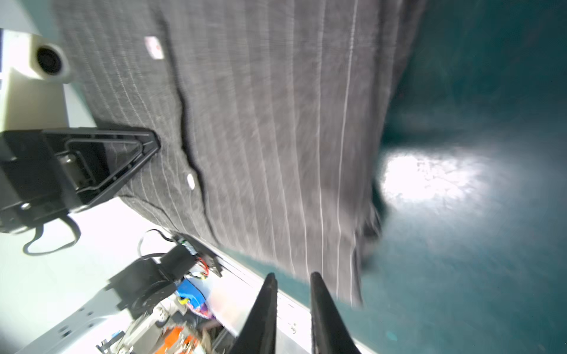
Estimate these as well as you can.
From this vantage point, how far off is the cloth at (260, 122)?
11.8 cm

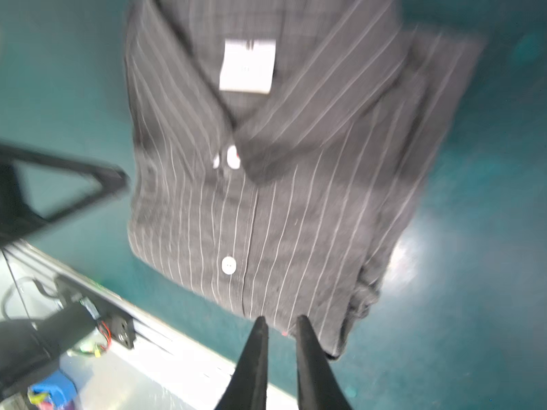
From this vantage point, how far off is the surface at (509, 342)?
15.9 cm

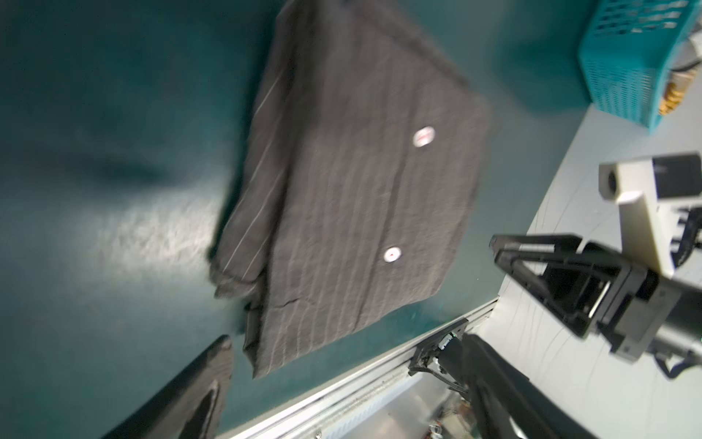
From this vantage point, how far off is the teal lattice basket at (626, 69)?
32.8 cm

